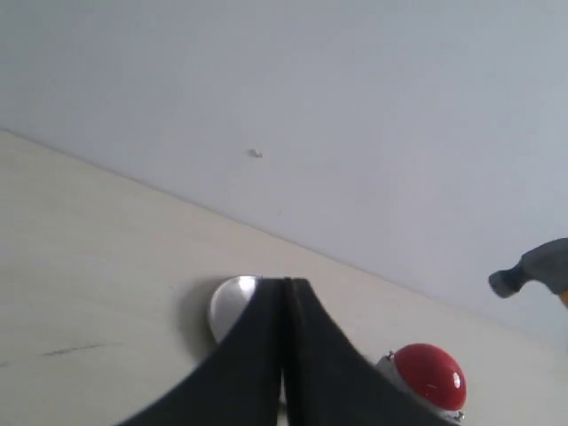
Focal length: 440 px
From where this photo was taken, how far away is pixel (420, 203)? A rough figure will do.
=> about 77 cm
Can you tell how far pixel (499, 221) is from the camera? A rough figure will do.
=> about 81 cm
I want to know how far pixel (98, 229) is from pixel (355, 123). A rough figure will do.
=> about 40 cm
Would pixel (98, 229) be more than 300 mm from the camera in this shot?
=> yes
